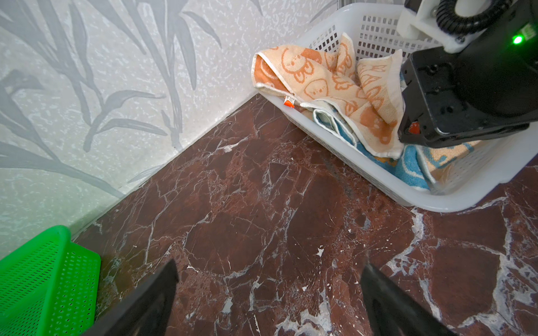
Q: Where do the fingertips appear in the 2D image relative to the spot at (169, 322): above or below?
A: above
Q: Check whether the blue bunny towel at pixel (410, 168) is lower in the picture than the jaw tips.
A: no
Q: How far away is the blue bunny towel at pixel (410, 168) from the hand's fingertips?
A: approx. 19.6cm
